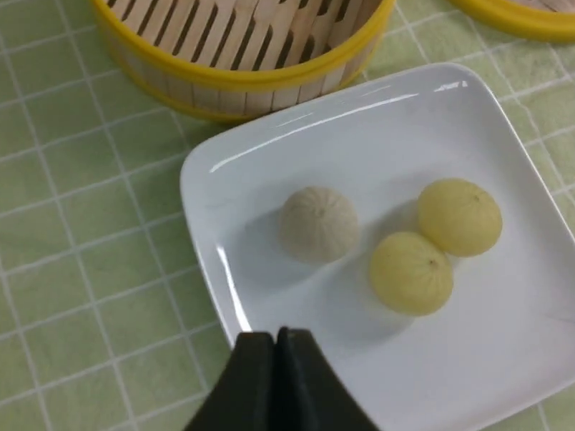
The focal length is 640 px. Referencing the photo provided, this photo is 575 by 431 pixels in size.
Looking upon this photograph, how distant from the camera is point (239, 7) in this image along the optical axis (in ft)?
1.57

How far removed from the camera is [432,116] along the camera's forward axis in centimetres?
48.7

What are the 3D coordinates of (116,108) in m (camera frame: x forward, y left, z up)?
(0.470, 0.126, 0.080)

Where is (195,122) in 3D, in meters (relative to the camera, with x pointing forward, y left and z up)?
(0.472, 0.068, 0.069)

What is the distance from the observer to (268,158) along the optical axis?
46.1 centimetres

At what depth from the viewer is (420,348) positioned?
0.44 metres

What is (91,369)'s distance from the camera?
1.351ft

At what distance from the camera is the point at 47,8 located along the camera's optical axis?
49.0 centimetres

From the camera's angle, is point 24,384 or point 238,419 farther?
point 24,384

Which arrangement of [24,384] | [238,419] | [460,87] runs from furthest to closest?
[460,87] > [24,384] > [238,419]

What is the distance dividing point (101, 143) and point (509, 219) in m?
0.30

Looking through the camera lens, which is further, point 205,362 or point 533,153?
point 533,153

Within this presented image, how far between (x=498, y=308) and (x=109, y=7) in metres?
0.35

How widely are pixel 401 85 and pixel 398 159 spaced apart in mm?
55

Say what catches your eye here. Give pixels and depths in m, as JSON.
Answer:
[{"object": "plate", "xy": [528, 329], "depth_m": 0.453}, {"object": "off-white bun", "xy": [319, 224], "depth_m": 0.411}, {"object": "yellow buns", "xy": [410, 274], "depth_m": 0.413}]

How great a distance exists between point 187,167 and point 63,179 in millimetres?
92

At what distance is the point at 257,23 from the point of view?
0.47m

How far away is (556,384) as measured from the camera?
1.439 ft
